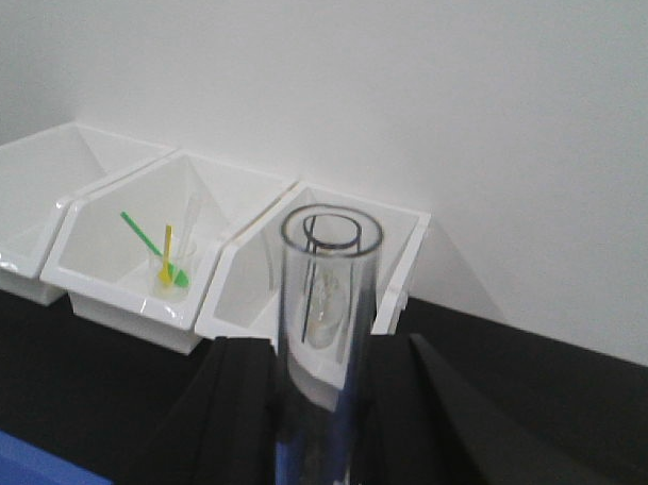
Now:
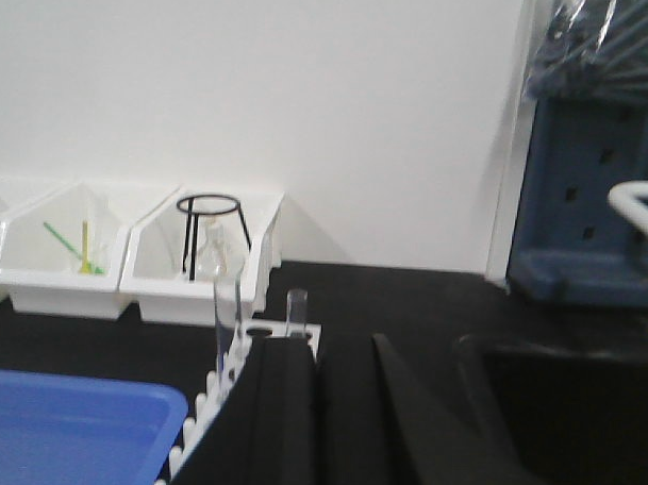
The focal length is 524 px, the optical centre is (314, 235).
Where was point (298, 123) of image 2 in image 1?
[474, 125]
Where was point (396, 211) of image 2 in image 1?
[589, 270]
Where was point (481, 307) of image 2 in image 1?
out of view
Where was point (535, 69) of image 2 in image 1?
out of view
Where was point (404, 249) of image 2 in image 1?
[587, 322]
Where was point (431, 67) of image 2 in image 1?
out of view
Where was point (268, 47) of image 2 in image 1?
[456, 10]
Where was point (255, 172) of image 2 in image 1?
[398, 180]
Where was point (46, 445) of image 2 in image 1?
out of view
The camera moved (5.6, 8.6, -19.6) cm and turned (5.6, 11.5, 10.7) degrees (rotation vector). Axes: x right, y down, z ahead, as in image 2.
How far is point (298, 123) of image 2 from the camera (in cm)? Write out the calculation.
Same point in image 1: (474, 125)
Lens distortion: small
Without the rotation = (474, 125) rotated by (-5.6, -11.5, -10.7) degrees = (346, 164)
Shift in x = 346 - 298 = 48 px
Pixels from centre = 346 - 314 = 32 px
Depth = (focal length * move right - pixels from centre * move ahead) / shift = (524 * 5.6 - 32 * (-19.6)) / 48 = (2934.4 - (-627.2)) / 48 = 3561.6 / 48 = 74.2 cm
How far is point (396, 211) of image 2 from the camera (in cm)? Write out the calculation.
Same point in image 1: (589, 270)
Lens distortion: small
Without the rotation = (589, 270) rotated by (-5.6, -11.5, -10.7) degrees = (474, 278)
Shift in x = 474 - 396 = 78 px
Pixels from centre = 474 - 314 = 160 px
Depth = (focal length * move right - pixels from centre * move ahead) / shift = (524 * 5.6 - 160 * (-19.6)) / 78 = (2934.4 - (-3136)) / 78 = 6070.4 / 78 = 77.8 cm
